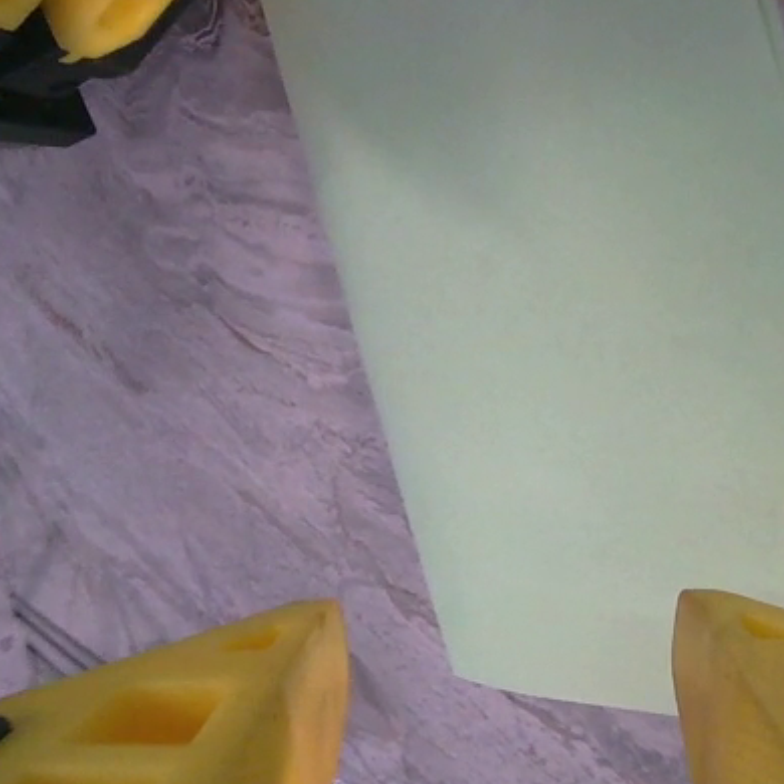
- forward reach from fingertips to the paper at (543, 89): 2 inches.
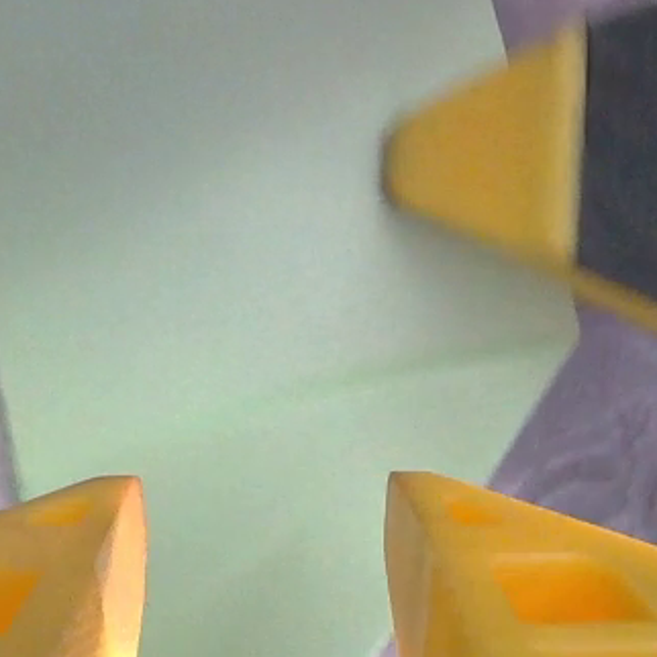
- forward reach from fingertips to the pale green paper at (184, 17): 3 inches.
